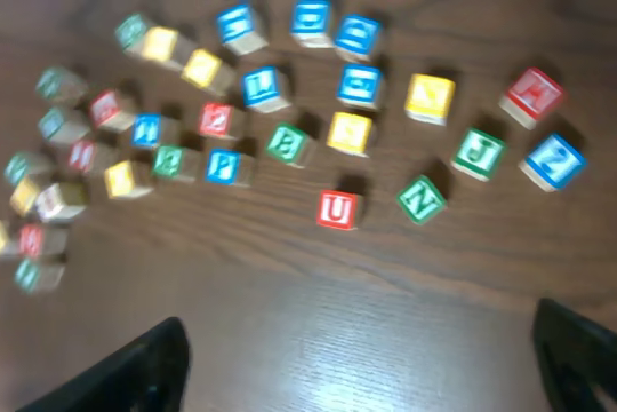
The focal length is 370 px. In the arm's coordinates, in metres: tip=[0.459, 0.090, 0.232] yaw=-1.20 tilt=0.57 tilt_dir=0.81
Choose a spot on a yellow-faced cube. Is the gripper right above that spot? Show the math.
Yellow-faced cube: at (430, 89)
Where the gripper would land: (422, 267)
Offset right in the image ≈ 0.011 m
Offset up in the image ≈ 0.144 m
Image right, in the arm's axes = (cos(yaw), sin(yaw)) = (cos(-1.20), sin(-1.20)) = (0.362, -0.932)
Image up, in the arm's axes = (-sin(yaw), cos(yaw)) = (0.932, 0.362)
Move = offset right × image right + offset up × image up = 0.011 × (0.362, -0.932) + 0.144 × (0.932, 0.362) = (0.138, 0.042) m
Goal = tip + move = (0.459, 0.090) + (0.138, 0.042) = (0.597, 0.132) m
Distance to move = √(0.138² + 0.042²) = 0.144 m
Lined up (within 0.02 m)? 0.144 ≥ 0.02, so no
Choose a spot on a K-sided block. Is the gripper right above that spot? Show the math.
K-sided block: at (479, 155)
Where the gripper would land: (422, 267)
Offset right in the image ≈ 0.046 m
Offset up in the image ≈ 0.089 m
Image right, in the arm's axes = (cos(yaw), sin(yaw)) = (cos(-1.20), sin(-1.20)) = (0.362, -0.932)
Image up, in the arm's axes = (-sin(yaw), cos(yaw)) = (0.932, 0.362)
Move = offset right × image right + offset up × image up = 0.046 × (0.362, -0.932) + 0.089 × (0.932, 0.362) = (0.100, -0.011) m
Goal = tip + move = (0.459, 0.090) + (0.100, -0.011) = (0.559, 0.079) m
Distance to move = √(0.100² + (-0.011)²) = 0.101 m
Lined up (within 0.02 m)? 0.101 ≥ 0.02, so no
